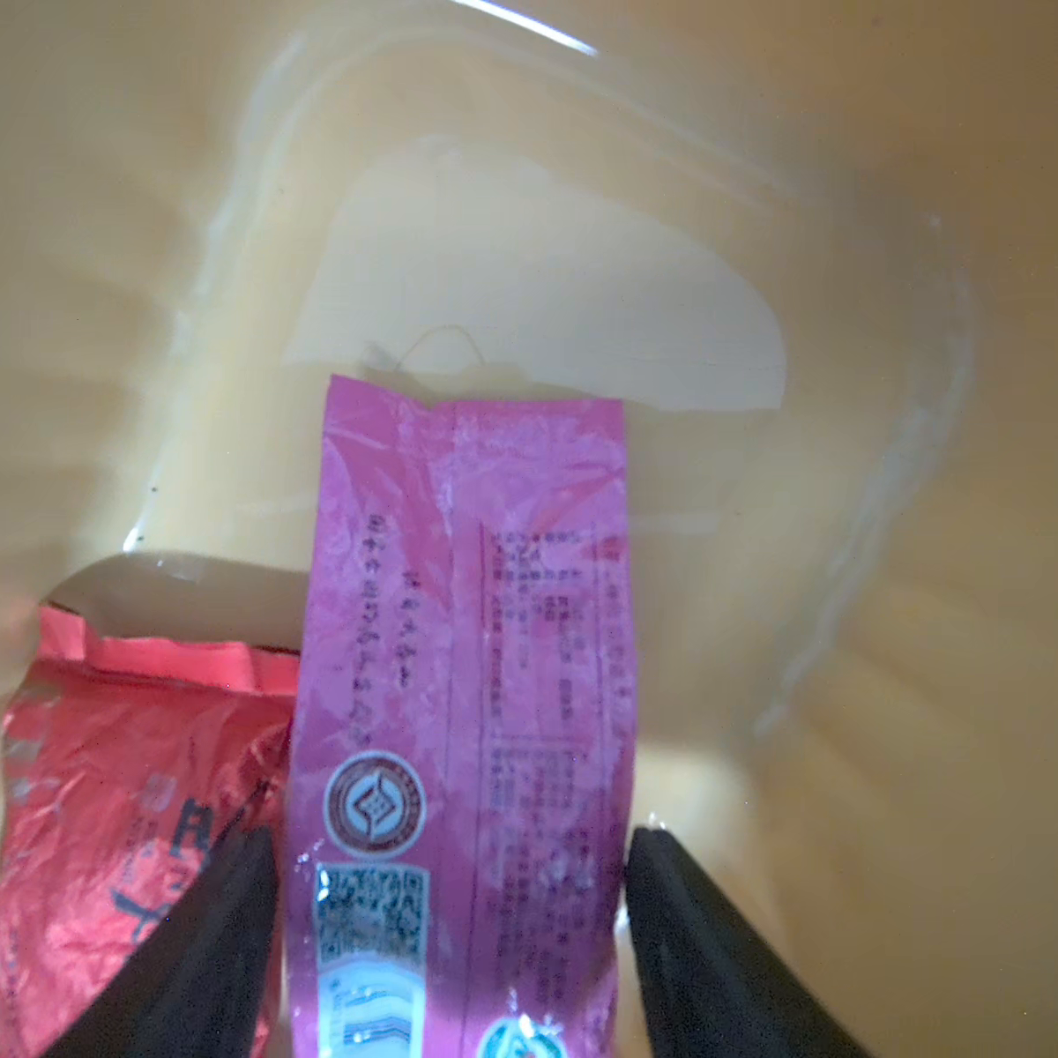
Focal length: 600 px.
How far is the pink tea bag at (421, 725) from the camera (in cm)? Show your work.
Physical span ≈ 5.2 cm
Edges: (296, 716), (634, 741)
Span in the image = √((634 - 296)² + (741 - 716)²) = 339 px
Depth = focal length × physical span / span in the image = 600 × 5.2 / 339 = 9.2 cm
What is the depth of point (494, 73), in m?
0.105
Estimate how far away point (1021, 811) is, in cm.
7.5
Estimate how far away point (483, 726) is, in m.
0.091
